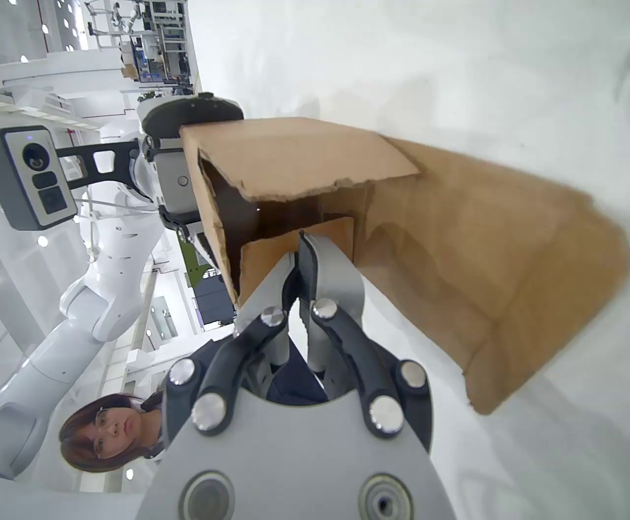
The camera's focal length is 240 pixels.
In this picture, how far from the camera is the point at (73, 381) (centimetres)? 38.4 centimetres
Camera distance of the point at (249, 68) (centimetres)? 22.5 centimetres
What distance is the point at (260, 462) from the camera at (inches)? 1.9 inches
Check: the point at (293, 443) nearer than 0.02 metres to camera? no
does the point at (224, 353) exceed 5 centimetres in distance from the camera yes
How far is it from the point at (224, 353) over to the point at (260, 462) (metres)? 0.031 metres
